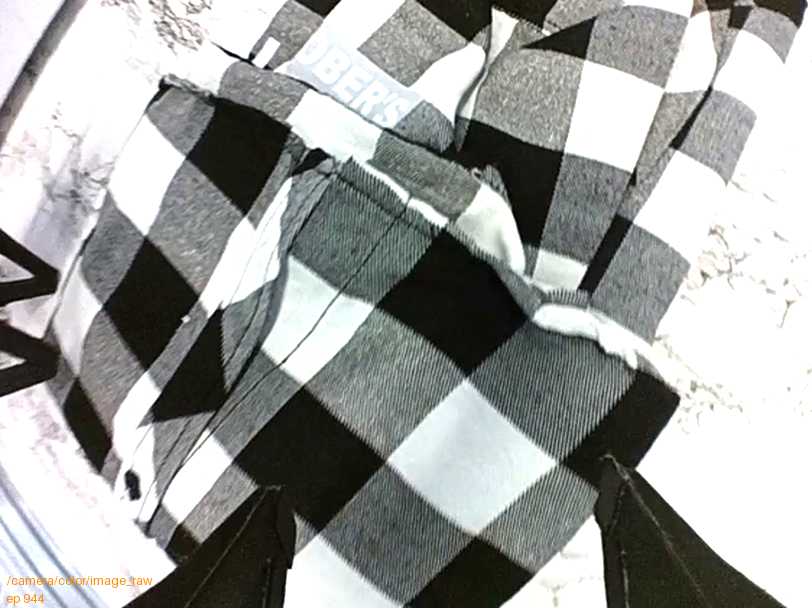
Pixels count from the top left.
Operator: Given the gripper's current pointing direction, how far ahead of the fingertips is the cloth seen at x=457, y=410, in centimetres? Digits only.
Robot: 5.5
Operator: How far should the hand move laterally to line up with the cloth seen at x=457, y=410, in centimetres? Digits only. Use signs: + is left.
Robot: -0.8
